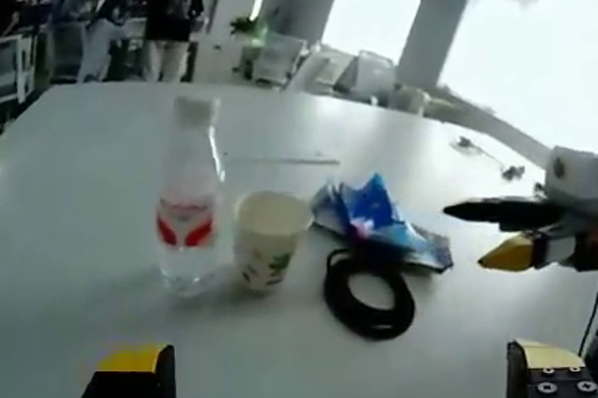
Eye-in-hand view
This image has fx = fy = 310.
Tell me how wide the paper cup @ (268, 241) is.
=> That'd be about 5.6 cm.
What would the paper cup @ (268, 241) measure tip to tip?
=> About 9.2 cm.
Which has the lower depth value, the blue packet @ (373, 218) or the paper cup @ (268, 241)?
=> The paper cup, it seems.
What's the as-the-crow-flies distance from the blue packet @ (373, 218) to the paper cup @ (268, 241)?
=> ~20.8 cm
